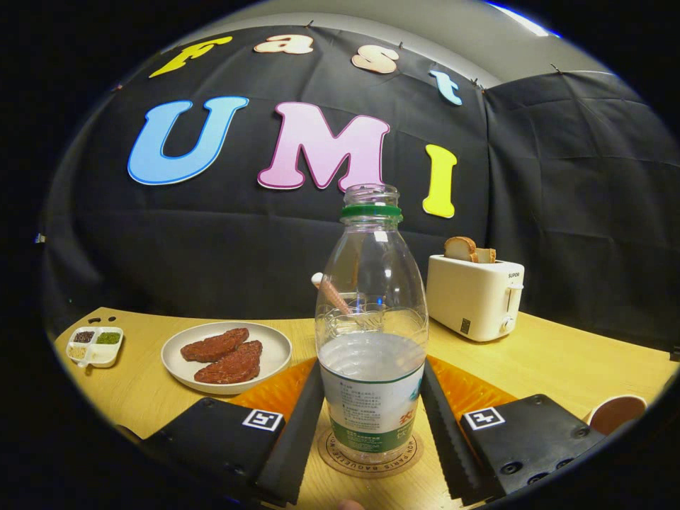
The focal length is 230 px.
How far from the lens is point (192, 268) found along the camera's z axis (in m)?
0.45

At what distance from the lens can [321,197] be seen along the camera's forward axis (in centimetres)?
54.5

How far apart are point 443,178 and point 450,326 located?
57.9 centimetres

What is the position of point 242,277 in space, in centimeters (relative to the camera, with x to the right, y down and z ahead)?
(-22.3, 5.5, 49.3)

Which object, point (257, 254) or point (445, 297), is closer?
point (445, 297)

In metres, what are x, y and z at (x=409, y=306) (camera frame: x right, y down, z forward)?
(0.031, 0.027, 0.100)

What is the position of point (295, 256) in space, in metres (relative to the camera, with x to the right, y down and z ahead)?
(-0.103, 0.004, 0.533)

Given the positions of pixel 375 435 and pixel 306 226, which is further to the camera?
pixel 306 226

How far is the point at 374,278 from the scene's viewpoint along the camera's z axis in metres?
0.10

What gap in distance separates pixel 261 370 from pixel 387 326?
0.25 meters

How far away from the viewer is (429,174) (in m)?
0.68

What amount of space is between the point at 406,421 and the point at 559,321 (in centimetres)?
98.4

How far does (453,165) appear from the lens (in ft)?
2.37

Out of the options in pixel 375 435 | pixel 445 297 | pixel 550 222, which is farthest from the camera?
pixel 550 222

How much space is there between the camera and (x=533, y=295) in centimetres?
70.9

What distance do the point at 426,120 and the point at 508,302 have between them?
2.457 feet

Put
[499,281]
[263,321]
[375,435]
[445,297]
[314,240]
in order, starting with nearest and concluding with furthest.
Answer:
1. [375,435]
2. [499,281]
3. [445,297]
4. [263,321]
5. [314,240]

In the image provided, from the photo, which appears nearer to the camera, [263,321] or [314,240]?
[263,321]

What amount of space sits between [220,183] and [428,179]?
0.60 m

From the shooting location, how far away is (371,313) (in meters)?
0.10

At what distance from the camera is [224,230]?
470 millimetres

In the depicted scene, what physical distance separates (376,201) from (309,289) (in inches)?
18.41

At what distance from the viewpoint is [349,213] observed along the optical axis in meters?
0.11
